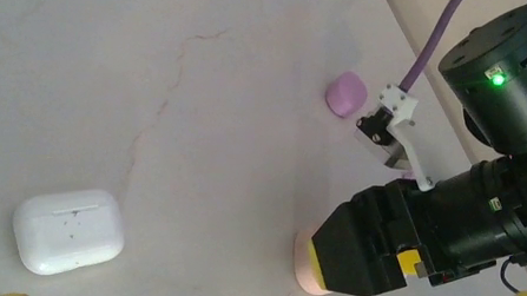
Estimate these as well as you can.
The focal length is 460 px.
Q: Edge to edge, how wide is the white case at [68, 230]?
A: around 5.8 cm
